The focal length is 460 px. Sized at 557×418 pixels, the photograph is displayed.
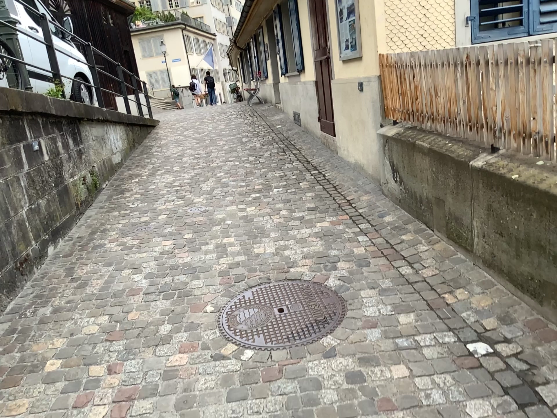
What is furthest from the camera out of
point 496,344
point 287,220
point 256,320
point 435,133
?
point 287,220

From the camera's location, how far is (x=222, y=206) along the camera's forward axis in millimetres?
4695

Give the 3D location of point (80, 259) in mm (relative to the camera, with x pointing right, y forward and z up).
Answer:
(-1571, 3771, -405)

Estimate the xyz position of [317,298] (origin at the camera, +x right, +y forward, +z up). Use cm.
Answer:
(27, 281, -54)

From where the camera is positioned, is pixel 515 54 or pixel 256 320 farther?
pixel 256 320

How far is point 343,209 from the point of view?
13.9 feet

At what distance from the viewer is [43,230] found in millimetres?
3896

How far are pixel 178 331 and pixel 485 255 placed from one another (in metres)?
1.81

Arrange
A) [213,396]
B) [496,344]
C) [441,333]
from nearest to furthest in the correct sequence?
[213,396]
[496,344]
[441,333]

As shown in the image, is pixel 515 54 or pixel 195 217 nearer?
pixel 515 54

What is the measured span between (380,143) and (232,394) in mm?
2755

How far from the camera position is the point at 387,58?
375 centimetres

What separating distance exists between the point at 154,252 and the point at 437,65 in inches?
98.6

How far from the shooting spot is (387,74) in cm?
384

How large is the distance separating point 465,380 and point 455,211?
1.21 m

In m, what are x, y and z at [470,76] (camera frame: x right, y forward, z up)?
(1.12, 2.65, 0.76)

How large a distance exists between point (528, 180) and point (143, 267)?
2600 mm

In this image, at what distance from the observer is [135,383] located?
2.20 m

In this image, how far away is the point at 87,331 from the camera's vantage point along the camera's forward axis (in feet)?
8.85

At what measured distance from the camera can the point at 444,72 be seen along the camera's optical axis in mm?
2918

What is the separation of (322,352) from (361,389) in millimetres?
325

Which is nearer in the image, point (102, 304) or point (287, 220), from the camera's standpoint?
point (102, 304)

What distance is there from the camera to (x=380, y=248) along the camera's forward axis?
337cm
